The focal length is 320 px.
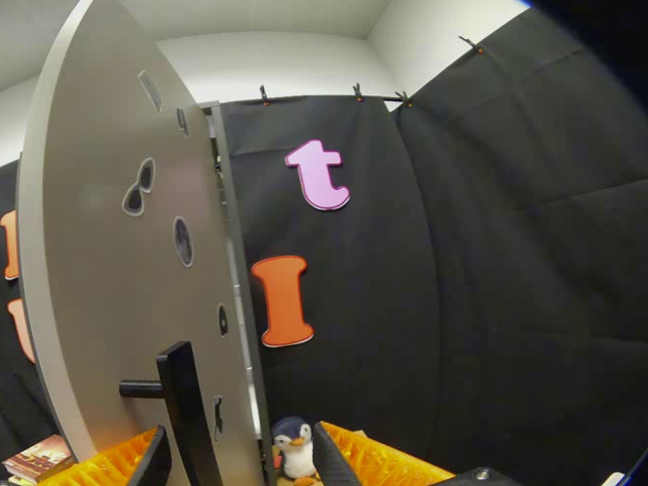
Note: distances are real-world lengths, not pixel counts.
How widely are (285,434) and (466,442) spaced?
686 mm

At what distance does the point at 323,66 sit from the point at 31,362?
6.370 ft

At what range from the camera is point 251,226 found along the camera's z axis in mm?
987

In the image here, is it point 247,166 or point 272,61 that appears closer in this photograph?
point 247,166

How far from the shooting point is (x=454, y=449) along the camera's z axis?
852 millimetres

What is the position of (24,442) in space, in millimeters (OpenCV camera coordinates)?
(-1049, 808, 533)

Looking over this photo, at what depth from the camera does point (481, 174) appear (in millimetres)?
895

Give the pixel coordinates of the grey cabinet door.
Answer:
[113, 256]

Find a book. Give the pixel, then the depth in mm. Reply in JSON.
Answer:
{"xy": [39, 459], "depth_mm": 374}

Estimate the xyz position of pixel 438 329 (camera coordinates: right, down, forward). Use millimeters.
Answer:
(410, 317, 1027)

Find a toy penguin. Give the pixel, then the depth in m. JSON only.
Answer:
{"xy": [296, 449], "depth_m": 0.620}

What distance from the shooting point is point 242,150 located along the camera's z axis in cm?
101.7

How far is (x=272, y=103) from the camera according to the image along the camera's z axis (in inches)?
42.65

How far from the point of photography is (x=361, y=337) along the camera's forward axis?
991mm

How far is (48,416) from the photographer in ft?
2.098

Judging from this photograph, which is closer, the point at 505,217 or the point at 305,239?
the point at 505,217

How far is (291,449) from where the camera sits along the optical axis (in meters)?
0.619

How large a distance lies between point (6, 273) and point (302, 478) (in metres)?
1.230

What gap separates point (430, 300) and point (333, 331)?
356 mm
